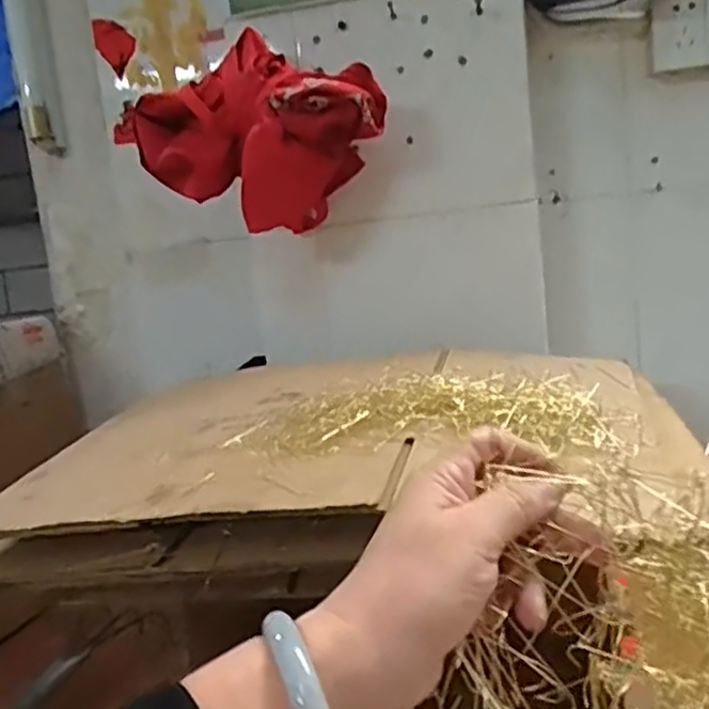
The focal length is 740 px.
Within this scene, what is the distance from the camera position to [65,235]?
110.0 cm

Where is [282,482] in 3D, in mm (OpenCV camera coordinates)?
(-49, 87, 501)

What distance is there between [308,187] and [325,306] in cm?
16.3

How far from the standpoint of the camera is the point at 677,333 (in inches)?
37.00

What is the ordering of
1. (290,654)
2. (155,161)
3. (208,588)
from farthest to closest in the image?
(155,161) → (208,588) → (290,654)

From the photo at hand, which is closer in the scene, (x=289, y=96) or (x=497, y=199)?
(x=289, y=96)

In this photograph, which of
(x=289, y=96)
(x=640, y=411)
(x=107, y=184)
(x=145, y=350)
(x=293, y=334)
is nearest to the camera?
(x=640, y=411)

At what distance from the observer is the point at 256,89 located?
76.2 cm

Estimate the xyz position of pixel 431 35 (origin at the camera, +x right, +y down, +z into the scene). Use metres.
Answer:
(0.087, -0.356, 0.823)

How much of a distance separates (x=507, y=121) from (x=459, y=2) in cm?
13.8

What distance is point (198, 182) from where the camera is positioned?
0.838 metres

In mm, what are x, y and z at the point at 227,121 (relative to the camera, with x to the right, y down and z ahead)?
(-134, -246, 777)

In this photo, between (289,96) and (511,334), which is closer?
(289,96)

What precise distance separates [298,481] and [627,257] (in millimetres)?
620

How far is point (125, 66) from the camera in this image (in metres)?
1.046

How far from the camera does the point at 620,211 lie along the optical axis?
0.935m

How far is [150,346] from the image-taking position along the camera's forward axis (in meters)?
1.218

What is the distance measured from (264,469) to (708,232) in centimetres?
68.5

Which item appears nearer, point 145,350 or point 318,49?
point 318,49

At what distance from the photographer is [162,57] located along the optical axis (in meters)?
0.996

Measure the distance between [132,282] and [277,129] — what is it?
49.6cm

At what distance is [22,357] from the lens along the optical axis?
1.031 meters

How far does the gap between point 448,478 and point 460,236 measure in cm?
57.9
